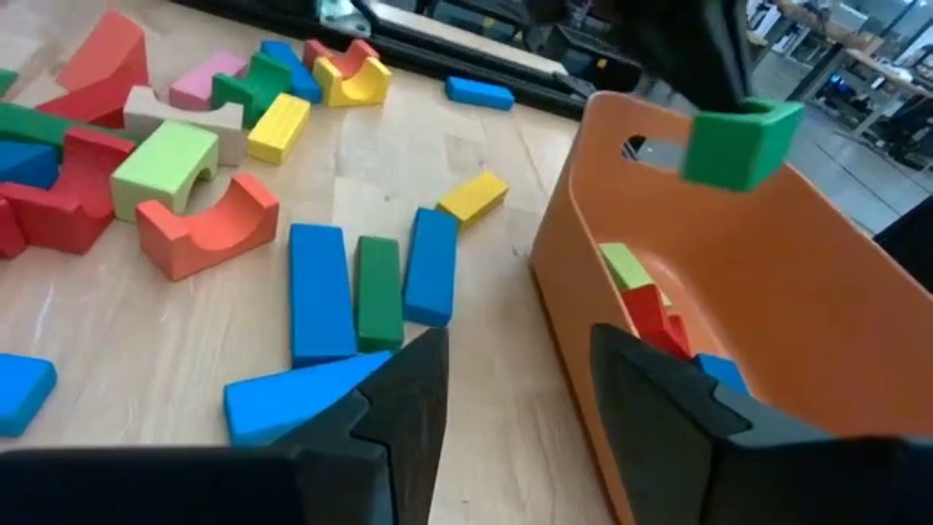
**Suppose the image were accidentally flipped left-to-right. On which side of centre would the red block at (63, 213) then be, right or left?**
Right

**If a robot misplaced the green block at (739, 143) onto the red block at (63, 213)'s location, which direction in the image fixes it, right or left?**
Right

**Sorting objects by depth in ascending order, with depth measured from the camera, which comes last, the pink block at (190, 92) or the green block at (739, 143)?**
The pink block

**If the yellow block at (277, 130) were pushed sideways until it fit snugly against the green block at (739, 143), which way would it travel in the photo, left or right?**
Right

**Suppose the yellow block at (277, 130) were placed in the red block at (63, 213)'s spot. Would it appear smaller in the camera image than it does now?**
No

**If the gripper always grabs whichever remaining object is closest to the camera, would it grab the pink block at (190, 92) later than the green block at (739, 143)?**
Yes

